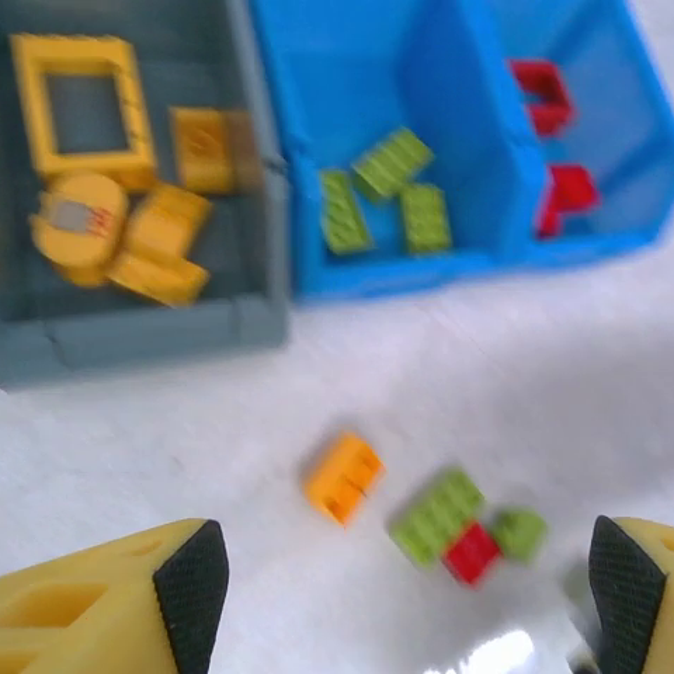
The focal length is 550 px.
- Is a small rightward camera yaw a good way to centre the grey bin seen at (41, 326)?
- No.
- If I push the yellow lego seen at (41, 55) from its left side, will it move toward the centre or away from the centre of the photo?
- Toward the centre.
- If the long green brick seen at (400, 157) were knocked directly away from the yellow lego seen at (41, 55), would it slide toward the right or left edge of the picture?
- Right.
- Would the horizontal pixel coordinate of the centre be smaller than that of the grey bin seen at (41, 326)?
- No.
